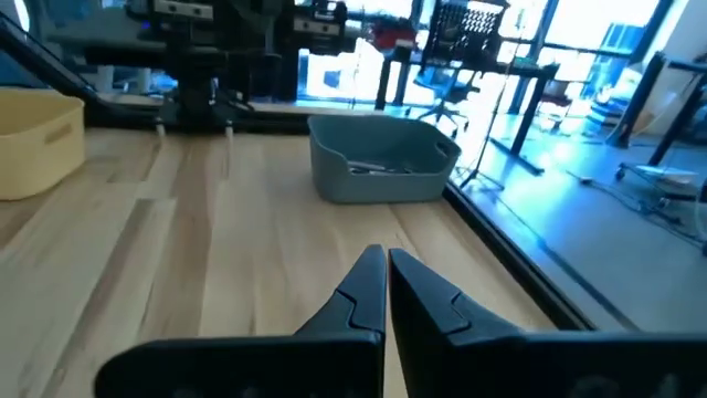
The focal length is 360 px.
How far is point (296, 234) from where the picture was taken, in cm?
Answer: Roughly 40.7 centimetres from the viewpoint.
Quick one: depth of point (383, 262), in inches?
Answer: 3.6 inches or so.
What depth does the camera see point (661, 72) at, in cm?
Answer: Roughly 356.0 centimetres from the viewpoint.
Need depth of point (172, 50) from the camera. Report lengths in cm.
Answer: Roughly 54.2 centimetres from the viewpoint.
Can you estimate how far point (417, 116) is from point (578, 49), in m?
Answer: The distance is about 1.974 metres.
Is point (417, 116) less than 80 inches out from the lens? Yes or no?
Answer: No.
